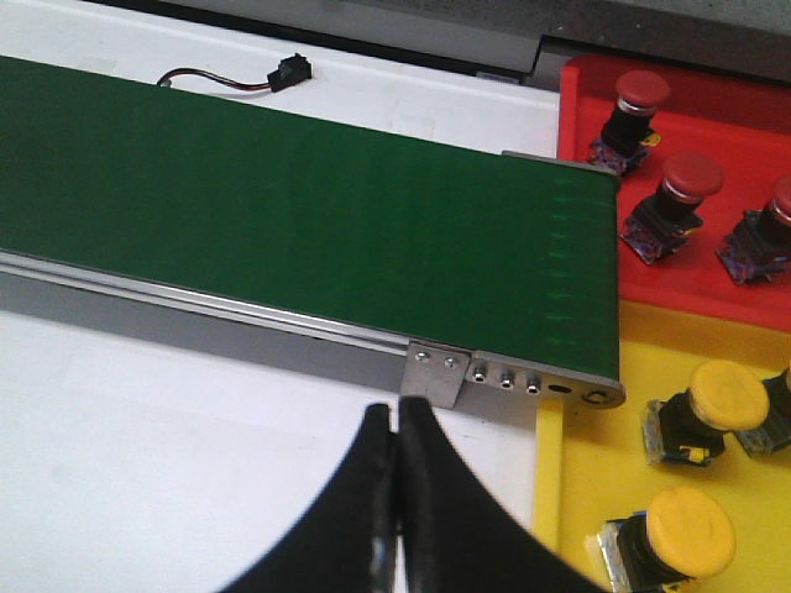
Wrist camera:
(1) From the hand camera, give the yellow tray located at <595, 476>'s vertical offset from the gripper centerline.
A: up: 15.5 cm B: down: 15.5 cm
Solution: B
(2) With depth held fixed, what translation aligns the gripper with the yellow button located at <690, 530>?
A: right: 12.5 cm, then down: 12.0 cm B: right: 12.5 cm, then up: 12.0 cm C: left: 12.5 cm, then down: 12.0 cm D: left: 12.5 cm, then up: 12.0 cm
Solution: A
(3) Sideways distance, fingertips to the yellow tray located at <595, 476>?
A: right: 11.4 cm B: left: 11.4 cm
Solution: A
(4) Along the tool's pointing axis, how far past the tip is the yellow button located at <690, 530>?
A: 18.6 cm B: 32.3 cm C: 10.7 cm
Solution: C
